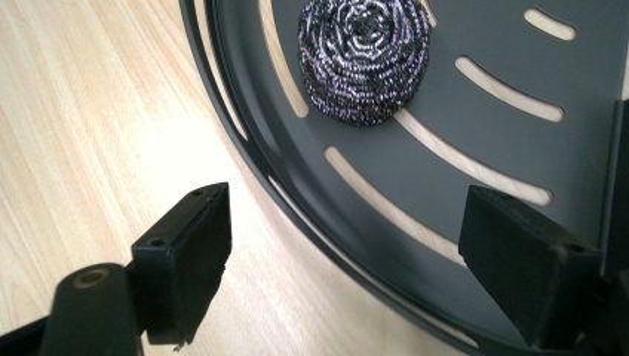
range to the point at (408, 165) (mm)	161
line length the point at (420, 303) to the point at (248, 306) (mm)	86
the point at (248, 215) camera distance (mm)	172
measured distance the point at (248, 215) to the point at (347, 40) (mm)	99
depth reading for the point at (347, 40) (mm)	131
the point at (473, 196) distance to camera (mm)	91
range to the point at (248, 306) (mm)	167
